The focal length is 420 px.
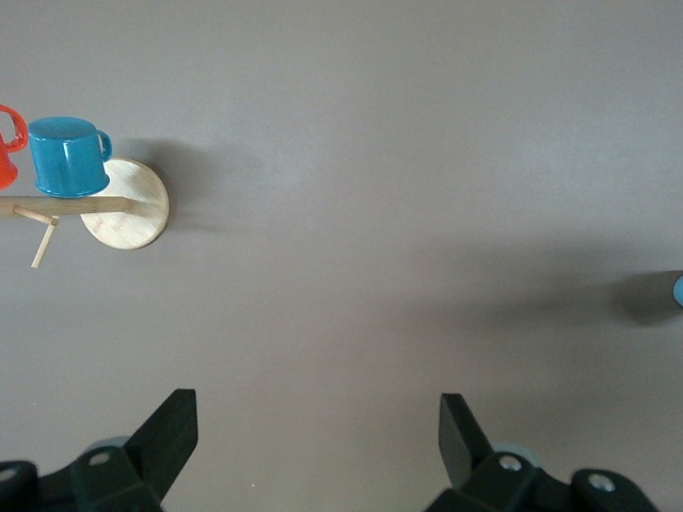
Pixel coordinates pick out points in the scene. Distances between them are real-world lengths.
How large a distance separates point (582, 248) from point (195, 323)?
1.909 ft

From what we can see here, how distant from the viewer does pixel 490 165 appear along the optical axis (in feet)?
1.90

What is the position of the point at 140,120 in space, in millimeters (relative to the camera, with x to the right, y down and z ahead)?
(-293, -202, 589)

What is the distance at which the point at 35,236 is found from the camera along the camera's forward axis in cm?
62.1

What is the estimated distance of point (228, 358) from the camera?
63.7 centimetres

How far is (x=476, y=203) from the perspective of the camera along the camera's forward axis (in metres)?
0.59

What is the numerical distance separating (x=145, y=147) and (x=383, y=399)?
20.28 inches

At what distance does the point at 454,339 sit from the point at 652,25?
0.50m

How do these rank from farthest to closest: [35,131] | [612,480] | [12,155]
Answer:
1. [12,155]
2. [35,131]
3. [612,480]

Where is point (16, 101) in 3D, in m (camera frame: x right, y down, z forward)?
(-0.473, -0.229, 0.592)

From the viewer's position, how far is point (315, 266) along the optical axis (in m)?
0.61

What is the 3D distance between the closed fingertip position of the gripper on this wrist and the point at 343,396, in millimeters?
497

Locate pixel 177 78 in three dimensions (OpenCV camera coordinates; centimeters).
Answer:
(-23.5, -25.7, 57.8)

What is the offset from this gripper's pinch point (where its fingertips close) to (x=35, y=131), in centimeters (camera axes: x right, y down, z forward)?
(-31.2, -19.7, 26.3)

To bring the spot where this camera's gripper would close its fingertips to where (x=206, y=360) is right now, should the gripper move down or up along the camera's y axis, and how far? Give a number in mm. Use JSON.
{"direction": "down", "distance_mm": 92}

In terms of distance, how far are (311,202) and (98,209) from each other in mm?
278

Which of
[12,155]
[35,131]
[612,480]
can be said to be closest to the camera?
[612,480]

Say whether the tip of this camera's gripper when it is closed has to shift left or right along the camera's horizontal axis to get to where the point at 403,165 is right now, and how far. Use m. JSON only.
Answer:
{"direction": "right", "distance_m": 0.094}

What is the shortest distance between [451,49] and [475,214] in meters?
0.23

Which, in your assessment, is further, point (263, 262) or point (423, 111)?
point (263, 262)

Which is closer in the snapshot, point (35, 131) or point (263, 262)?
point (35, 131)

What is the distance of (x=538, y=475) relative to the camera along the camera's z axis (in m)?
0.11

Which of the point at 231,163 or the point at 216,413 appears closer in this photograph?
the point at 231,163

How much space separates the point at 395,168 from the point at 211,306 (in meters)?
0.34

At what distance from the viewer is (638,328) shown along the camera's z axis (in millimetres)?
605

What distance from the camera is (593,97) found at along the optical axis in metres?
0.56

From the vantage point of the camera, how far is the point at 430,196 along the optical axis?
589 mm
